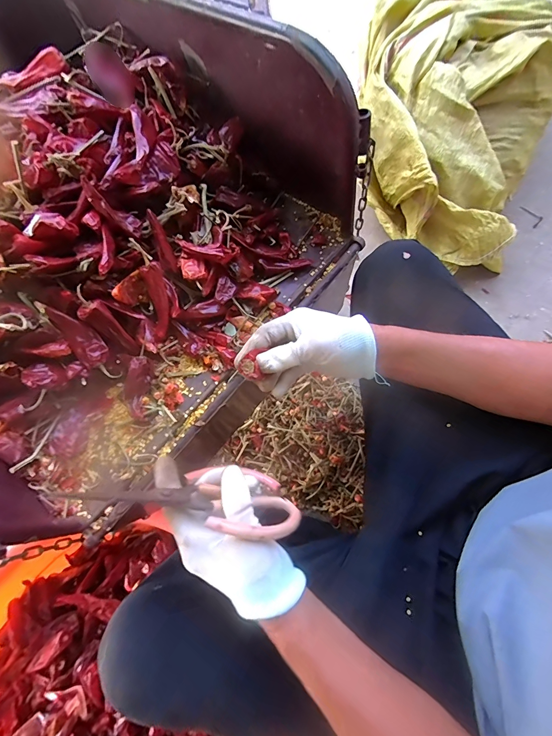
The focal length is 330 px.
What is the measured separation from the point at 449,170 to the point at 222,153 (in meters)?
0.552

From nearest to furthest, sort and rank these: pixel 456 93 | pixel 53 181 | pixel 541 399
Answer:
pixel 541 399 < pixel 53 181 < pixel 456 93

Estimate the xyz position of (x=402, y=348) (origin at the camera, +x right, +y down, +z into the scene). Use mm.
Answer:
(124, -19, 320)

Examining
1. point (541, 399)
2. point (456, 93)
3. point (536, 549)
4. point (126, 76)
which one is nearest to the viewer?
point (536, 549)

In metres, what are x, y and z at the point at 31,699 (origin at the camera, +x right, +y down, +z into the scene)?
(-0.403, 0.548, 0.588)

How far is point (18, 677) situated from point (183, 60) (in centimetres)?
101.3

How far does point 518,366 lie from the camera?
0.320 metres

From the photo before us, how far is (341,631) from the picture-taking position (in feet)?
0.989

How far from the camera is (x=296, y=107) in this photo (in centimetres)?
37.7

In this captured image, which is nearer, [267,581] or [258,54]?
[267,581]

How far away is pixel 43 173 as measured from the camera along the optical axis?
394 mm

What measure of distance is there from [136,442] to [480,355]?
0.407 metres

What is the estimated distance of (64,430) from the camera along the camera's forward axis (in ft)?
1.399

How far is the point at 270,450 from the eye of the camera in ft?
2.516

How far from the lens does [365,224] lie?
0.892 meters

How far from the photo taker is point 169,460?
316 millimetres

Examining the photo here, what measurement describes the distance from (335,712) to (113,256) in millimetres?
491

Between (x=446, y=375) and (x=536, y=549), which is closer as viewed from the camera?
(x=536, y=549)

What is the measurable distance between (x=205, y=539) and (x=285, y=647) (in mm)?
105

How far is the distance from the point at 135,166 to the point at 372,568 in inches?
21.82

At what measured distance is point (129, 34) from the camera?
47.5cm

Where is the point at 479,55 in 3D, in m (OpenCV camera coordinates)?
(0.476, -0.728, 0.727)
